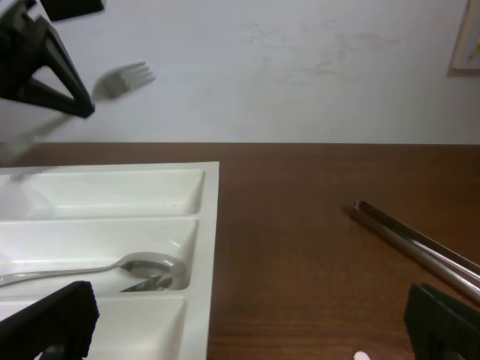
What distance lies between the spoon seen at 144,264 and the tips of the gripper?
26.2 centimeters
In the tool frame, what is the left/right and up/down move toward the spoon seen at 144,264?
left: 10.6 centimeters, down: 14.5 centimeters
